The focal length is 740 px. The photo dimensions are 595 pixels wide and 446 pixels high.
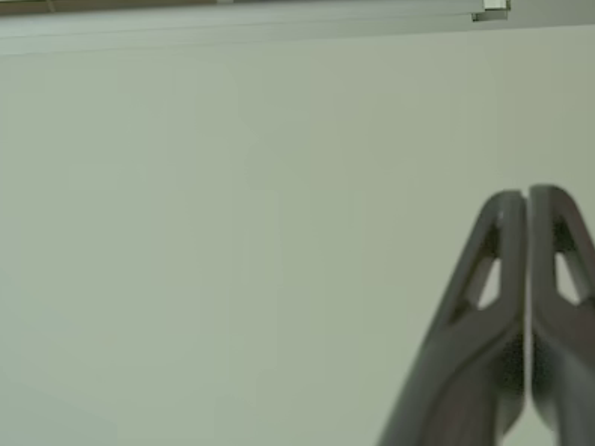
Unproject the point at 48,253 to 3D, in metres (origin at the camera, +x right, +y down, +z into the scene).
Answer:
(-0.284, 0.033, 0.993)

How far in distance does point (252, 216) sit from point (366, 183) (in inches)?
5.60

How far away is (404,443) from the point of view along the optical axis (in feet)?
0.222

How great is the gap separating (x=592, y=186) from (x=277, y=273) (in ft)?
1.305

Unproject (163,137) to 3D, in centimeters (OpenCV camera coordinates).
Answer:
(-13.9, -9.4, 86.1)

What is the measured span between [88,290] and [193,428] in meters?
0.278

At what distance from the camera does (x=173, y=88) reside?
81.8 centimetres

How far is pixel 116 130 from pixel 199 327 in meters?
0.298

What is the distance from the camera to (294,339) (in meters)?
1.025

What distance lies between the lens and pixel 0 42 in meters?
0.808

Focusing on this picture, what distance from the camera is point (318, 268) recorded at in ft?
3.099

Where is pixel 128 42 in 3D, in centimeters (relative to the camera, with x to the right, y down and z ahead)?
(-16.2, -18.0, 78.8)

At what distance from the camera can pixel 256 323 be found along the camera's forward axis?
1.017 m

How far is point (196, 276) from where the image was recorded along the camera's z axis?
0.980 meters

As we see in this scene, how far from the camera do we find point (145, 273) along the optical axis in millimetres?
989

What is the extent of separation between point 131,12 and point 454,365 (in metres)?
0.748

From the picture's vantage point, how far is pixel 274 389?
3.580ft
